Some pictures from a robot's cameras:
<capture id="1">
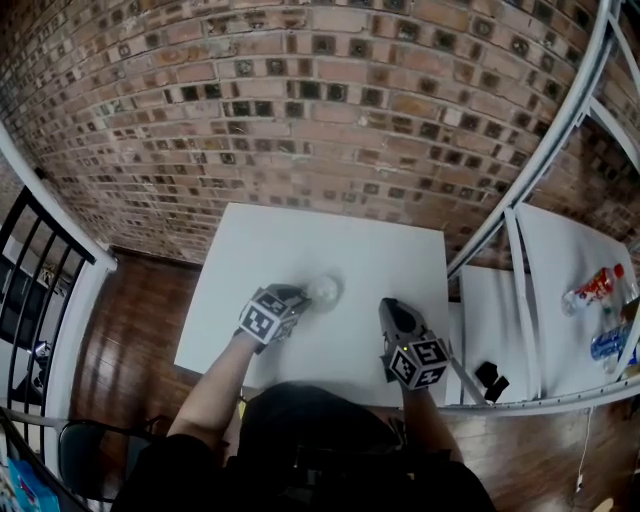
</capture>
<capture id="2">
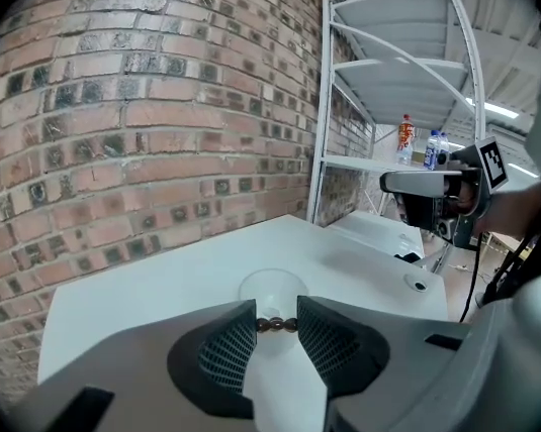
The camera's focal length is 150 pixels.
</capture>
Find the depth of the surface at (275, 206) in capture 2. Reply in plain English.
It's roughly 61.2cm from the lens.
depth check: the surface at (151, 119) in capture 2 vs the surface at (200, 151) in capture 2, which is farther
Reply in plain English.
Probably the surface at (200, 151) in capture 2.
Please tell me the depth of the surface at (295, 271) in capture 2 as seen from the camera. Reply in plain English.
About 34.0cm.
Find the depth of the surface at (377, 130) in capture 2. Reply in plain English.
Looks like 119.8cm.
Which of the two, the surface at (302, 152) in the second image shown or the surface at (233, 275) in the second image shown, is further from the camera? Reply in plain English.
The surface at (302, 152) in the second image shown is further.
